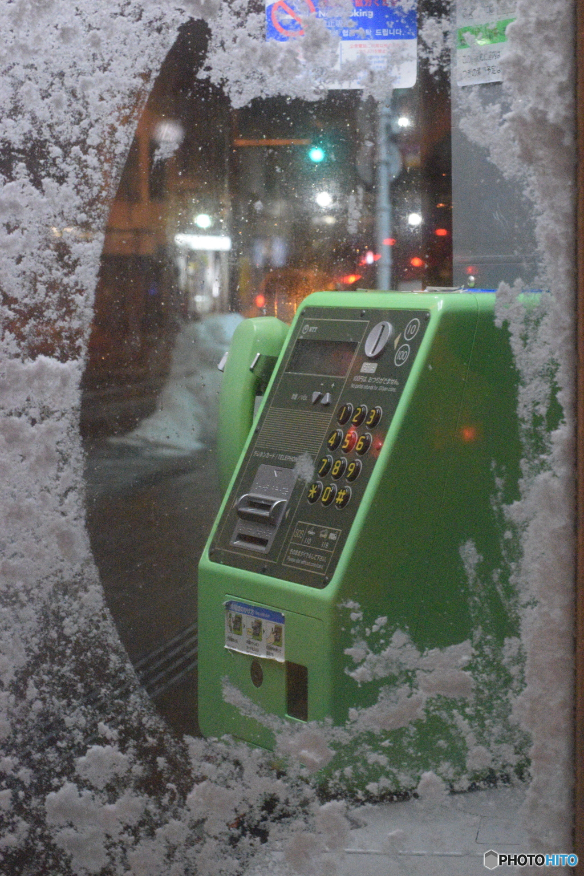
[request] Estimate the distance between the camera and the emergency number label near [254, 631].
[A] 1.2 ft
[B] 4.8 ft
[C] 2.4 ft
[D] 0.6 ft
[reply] B
